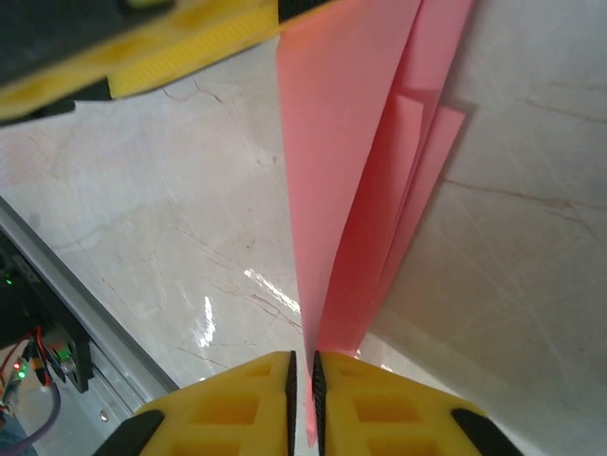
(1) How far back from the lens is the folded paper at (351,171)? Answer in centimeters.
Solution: 9.1 centimeters
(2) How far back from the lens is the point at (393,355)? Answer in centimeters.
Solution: 10.1 centimeters
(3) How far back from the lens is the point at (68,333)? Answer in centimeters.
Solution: 27.6 centimeters
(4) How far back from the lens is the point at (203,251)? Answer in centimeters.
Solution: 14.5 centimeters
